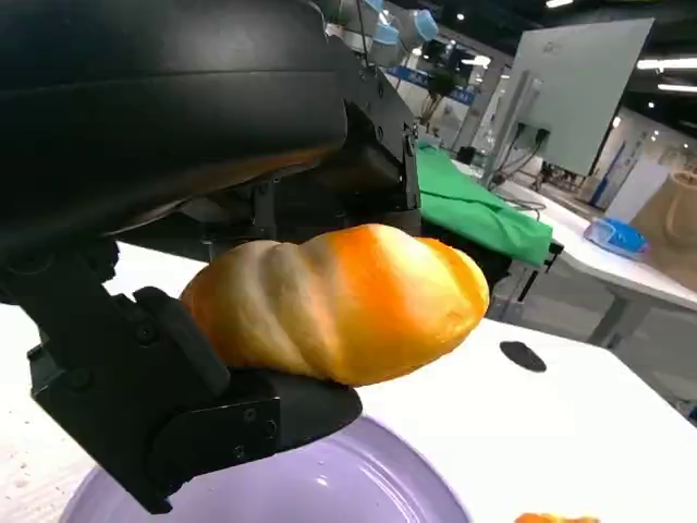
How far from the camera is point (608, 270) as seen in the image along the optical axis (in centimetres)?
82.6

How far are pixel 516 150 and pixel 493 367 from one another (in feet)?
3.205

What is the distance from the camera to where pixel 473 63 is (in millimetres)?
5150

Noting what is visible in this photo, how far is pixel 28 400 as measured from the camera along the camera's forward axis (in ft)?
0.781

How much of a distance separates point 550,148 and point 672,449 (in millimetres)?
867

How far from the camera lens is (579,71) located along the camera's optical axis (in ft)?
3.382

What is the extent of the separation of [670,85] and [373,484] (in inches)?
210.49

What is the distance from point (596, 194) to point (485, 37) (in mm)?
2261

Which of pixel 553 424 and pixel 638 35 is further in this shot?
pixel 638 35

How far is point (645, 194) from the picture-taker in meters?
4.786

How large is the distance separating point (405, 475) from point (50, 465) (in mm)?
190

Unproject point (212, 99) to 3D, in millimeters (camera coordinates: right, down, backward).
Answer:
(-21, -25, -64)

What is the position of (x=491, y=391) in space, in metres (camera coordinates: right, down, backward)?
(0.132, 0.124, -0.412)

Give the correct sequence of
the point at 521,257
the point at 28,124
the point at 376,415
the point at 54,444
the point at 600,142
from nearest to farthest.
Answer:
the point at 28,124 → the point at 54,444 → the point at 376,415 → the point at 521,257 → the point at 600,142

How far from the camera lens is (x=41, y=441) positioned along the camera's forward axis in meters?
0.219

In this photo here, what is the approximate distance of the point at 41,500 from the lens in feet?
0.640

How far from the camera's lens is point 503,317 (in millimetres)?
810

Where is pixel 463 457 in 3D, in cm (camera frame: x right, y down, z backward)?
(8.1, 14.4, -31.5)

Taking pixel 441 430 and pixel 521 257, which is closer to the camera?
pixel 441 430

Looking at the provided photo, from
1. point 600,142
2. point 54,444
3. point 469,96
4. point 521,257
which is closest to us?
point 54,444

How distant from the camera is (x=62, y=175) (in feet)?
0.180

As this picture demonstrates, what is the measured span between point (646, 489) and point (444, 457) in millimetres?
186

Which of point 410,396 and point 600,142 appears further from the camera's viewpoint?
point 600,142
